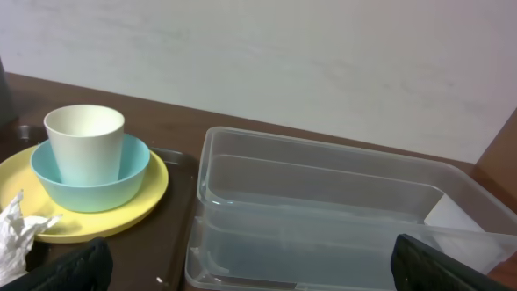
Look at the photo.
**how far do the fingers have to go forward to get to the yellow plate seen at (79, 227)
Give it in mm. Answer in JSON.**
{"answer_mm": 158}

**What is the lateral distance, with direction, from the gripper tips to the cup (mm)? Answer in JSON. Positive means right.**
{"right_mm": -182}

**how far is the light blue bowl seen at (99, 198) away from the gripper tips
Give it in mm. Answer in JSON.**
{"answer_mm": 247}

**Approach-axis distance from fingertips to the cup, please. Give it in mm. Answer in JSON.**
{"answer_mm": 228}

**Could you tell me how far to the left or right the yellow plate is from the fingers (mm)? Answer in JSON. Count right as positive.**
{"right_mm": -169}

